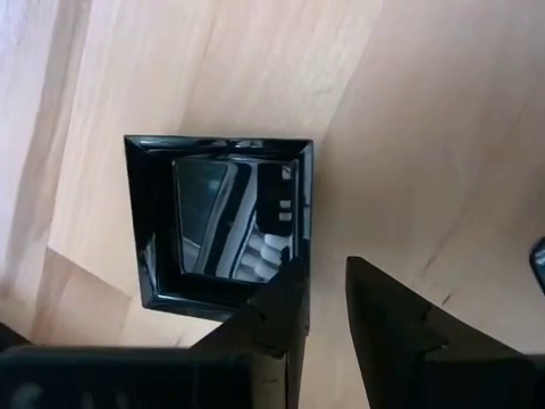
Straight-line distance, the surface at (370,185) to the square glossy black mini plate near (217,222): five centimetres.
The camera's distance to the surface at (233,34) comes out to twelve centimetres.
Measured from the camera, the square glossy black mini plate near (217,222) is thirteen centimetres away.
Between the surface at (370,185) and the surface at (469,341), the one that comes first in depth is the surface at (469,341).
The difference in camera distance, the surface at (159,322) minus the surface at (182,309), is two centimetres.
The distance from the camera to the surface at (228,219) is thirteen centimetres.
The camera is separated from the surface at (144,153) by twelve centimetres.
